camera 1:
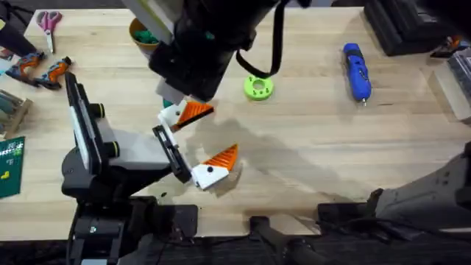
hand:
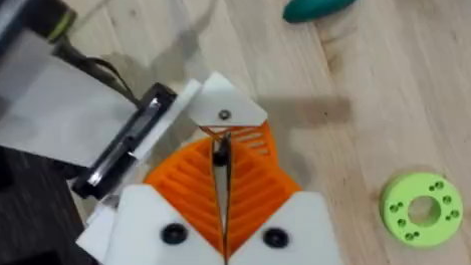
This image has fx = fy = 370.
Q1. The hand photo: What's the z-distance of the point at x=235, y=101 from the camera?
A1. ~275 mm

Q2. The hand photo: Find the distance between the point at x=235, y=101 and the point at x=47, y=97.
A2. ~130 mm

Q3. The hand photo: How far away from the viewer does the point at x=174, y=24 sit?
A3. ~446 mm

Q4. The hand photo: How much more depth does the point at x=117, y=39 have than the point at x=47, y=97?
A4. ~256 mm

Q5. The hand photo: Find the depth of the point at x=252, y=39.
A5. ~445 mm

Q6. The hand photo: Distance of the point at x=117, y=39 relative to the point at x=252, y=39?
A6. ~165 mm

